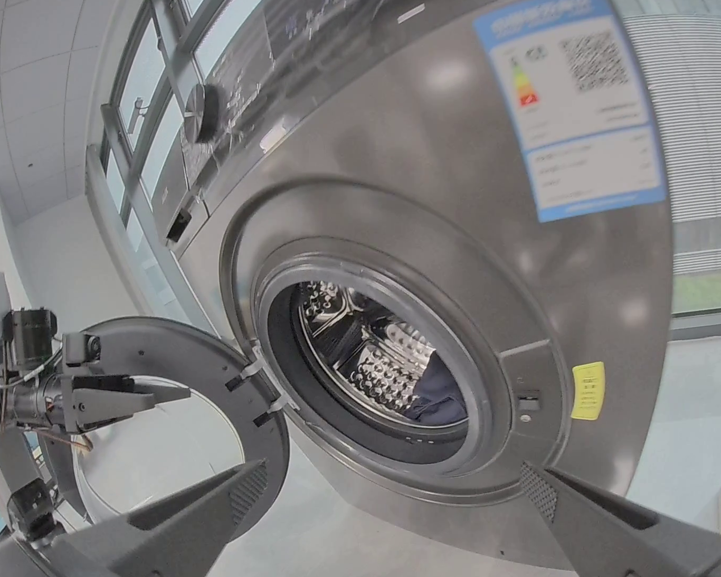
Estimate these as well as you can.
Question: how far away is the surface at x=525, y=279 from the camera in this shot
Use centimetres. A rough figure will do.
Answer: 14cm

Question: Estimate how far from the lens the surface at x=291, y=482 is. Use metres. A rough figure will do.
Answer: 0.76m

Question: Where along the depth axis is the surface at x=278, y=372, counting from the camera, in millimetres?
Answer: 407mm

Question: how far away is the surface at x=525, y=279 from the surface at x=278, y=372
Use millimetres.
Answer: 374mm

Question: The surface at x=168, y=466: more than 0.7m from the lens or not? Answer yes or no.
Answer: no

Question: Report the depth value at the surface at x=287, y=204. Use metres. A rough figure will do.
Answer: 0.23m

